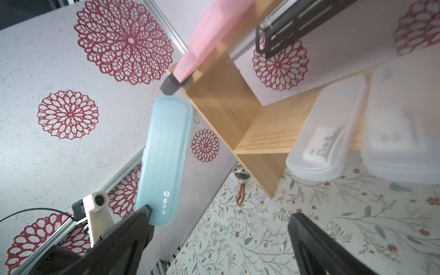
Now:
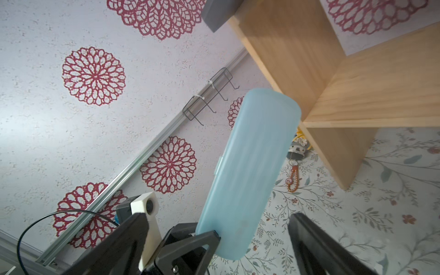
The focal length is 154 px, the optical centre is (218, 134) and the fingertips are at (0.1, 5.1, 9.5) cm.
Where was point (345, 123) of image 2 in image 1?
[252, 151]
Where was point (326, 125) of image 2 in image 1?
[245, 152]
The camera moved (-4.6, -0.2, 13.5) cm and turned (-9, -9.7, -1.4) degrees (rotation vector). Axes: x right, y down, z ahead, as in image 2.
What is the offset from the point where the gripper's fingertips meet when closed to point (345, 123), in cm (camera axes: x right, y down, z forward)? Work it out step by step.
In image 1: (252, 151)
Lens distortion: small
Corrected for the turn = (252, 151) rotated by (9, 9.7, 1.4) degrees = (280, 128)
Parallax in x = 280 − 345 = -65 px
Pixels from centre = 280 − 218 = 62 px
Depth = (focal length × move right − pixels from centre × move ahead) / parallax = (154 × (-4.6) − 62 × 13.5) / (-65) = (-708.4 − 837) / (-65) = -1545.4 / (-65) = 23.8 cm
Right of the camera ≈ 19.7 cm
Down from the camera ≈ -1.5 cm
Offset = (right, down, depth) − fingertips = (19.7, -1.5, 23.8) − (0.1, 5.1, 9.5) = (19.6, -6.6, 14.3) cm
Would the fingertips close on that exact spot? no
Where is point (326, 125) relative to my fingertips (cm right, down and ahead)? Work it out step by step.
In image 1: (245, 152)
Lens distortion: small
Corrected for the turn = (245, 152) rotated by (9, 9.7, 1.4) degrees = (273, 129)
Parallax in x = 273 − 326 = -53 px
Pixels from centre = 273 − 218 = 55 px
Depth = (focal length × move right − pixels from centre × move ahead) / parallax = (154 × (-4.6) − 55 × 13.5) / (-53) = (-708.4 − 742.5) / (-53) = -1450.9 / (-53) = 27.4 cm
Right of the camera = (x − centre x) × depth / focal length = (326 − 218) × 27.4 / 154 = 19.2 cm
Down from the camera = (y − centre y) × depth / focal length = (125 − 134) × 27.4 / 154 = -1.6 cm
Offset = (right, down, depth) − fingertips = (19.2, -1.6, 27.4) − (0.1, 5.1, 9.5) = (19.1, -6.7, 17.9) cm
Would the fingertips close on that exact spot? no
